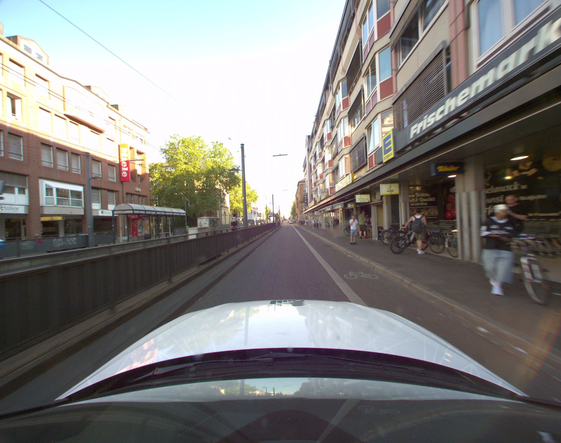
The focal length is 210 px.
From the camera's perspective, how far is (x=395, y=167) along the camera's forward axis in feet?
26.6

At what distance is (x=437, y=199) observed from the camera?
36.5ft

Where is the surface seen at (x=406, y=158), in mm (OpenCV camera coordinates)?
(4092, -2033, 7029)

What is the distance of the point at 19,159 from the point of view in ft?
58.7

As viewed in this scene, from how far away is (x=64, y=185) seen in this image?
21050 mm

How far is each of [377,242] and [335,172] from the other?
11760mm

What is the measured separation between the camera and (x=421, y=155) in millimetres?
6553

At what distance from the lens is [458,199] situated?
641 cm

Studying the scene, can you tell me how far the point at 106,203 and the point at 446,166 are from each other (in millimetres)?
33622

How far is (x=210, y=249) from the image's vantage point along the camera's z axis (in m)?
6.59

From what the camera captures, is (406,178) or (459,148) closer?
(459,148)

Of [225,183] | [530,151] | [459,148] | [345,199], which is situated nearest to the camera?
[459,148]

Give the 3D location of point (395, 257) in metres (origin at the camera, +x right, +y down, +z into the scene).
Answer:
(3.87, 1.28, 7.29)

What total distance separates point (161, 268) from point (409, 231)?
839 cm

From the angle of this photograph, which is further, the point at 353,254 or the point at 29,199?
the point at 29,199

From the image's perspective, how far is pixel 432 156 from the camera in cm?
609

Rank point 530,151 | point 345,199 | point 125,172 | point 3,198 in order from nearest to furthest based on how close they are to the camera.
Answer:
1. point 530,151
2. point 3,198
3. point 345,199
4. point 125,172

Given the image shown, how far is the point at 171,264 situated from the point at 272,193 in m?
36.2

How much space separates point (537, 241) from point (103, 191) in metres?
36.1

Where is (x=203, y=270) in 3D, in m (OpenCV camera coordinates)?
(-2.20, 1.36, 5.70)

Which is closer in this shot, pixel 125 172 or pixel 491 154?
pixel 491 154

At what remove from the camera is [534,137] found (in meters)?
4.77

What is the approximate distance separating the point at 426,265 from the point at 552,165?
5.18 m
